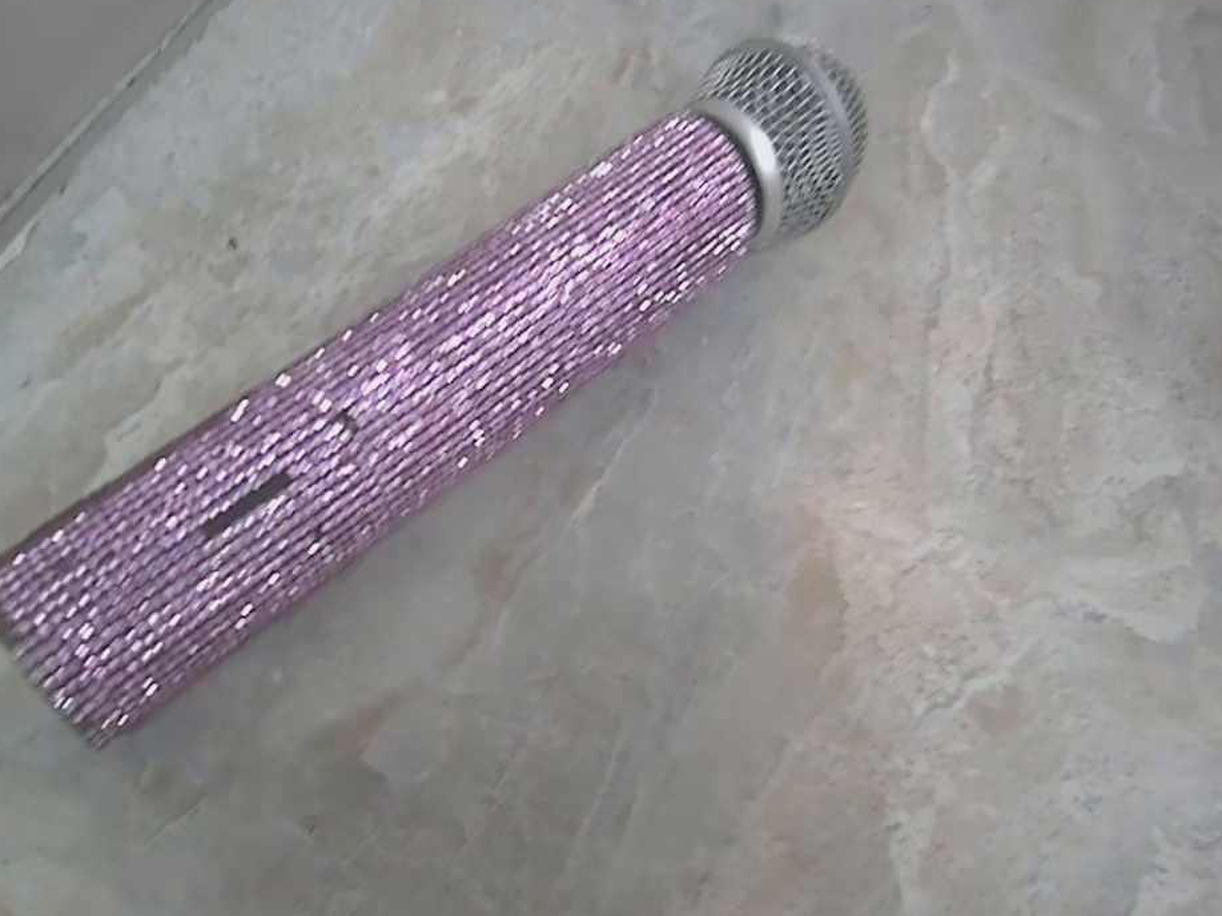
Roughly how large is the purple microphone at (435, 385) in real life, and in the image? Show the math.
True span ≈ 21.5 cm
Opposite edges: (24, 670), (857, 94)
Span in pixels = sqrt((857 - 24)^2 + (670 - 94)^2) = 1013 px
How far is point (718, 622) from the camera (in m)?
0.199
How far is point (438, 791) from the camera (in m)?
0.174
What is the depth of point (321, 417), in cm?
16.9
